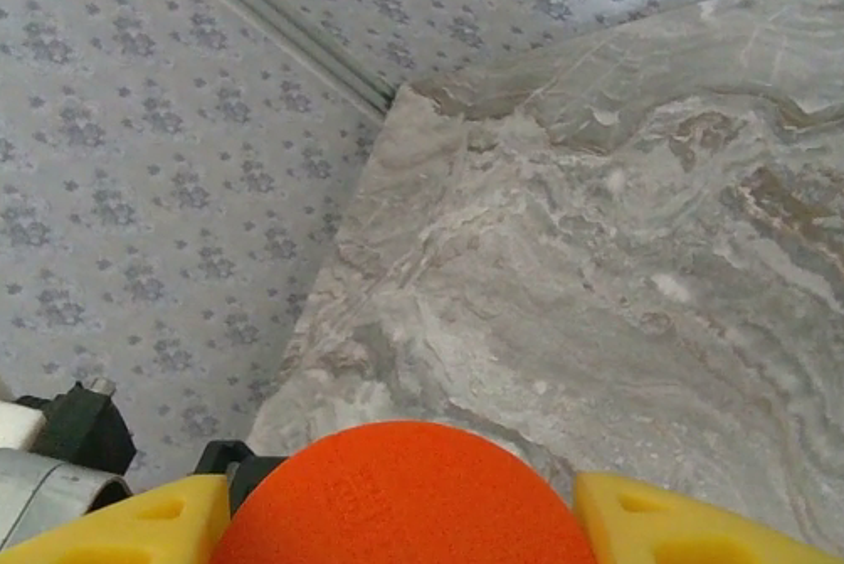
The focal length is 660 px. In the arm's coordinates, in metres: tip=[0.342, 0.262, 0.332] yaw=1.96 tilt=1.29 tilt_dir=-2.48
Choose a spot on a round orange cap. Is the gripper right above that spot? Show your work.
Round orange cap: at (402, 546)
Going straight down, the gripper lands at: (398, 510)
Gap right in the image ≈ 0.009 m
Gap up in the image ≈ -0.009 m
Image right, in the arm's axes = (cos(yaw), sin(yaw)) = (cos(1.96), sin(1.96)) = (-0.379, 0.925)
Image up, in the arm's axes = (-sin(yaw), cos(yaw)) = (-0.925, -0.379)
Move = gap right * image right + gap up * image up = 0.009 * (-0.379, 0.925) + (-0.009) * (-0.925, -0.379) = (0.005, 0.012) m
New position = tip + move = (0.342, 0.262) + (0.005, 0.012) = (0.347, 0.274) m
Distance to move = sqrt(0.005^2 + 0.012^2) = 0.013 m
Lined up (within 0.02 m)? 0.013 < 0.02, so yes
